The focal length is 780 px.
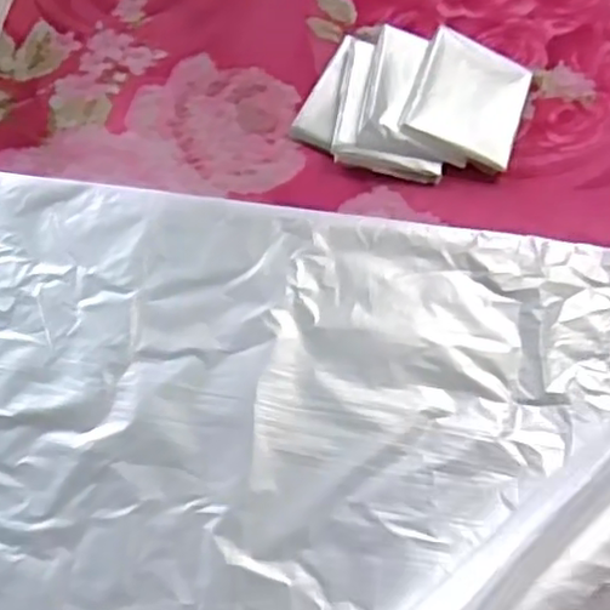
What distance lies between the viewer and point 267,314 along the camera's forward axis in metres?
0.40

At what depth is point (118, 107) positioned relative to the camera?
0.46 m

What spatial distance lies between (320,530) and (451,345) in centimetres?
11.5

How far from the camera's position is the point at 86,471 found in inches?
14.10

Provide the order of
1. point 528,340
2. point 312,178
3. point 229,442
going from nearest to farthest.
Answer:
point 229,442 < point 528,340 < point 312,178

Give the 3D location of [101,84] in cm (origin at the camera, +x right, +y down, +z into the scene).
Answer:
(-12.6, -13.6, 47.2)

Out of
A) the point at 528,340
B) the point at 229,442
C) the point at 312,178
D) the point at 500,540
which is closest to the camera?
the point at 500,540

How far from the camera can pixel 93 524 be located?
1.141ft

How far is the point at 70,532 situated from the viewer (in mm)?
346

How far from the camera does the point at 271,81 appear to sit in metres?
0.48

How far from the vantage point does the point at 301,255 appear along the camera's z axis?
417mm

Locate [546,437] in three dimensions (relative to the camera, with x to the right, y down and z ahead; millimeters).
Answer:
(113, 63, 384)

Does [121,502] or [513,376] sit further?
[513,376]

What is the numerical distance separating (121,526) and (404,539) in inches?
5.06

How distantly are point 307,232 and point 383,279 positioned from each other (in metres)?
0.05

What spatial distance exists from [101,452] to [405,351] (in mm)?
159

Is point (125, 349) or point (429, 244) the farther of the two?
point (429, 244)

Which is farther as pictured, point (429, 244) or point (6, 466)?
point (429, 244)

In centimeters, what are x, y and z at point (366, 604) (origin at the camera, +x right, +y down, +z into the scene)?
(2.6, 13.1, 34.4)

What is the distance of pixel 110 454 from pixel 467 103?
28.1cm

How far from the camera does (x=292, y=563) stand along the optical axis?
34.9cm

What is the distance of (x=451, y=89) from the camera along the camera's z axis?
1.527 feet

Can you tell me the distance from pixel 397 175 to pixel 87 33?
0.22 meters
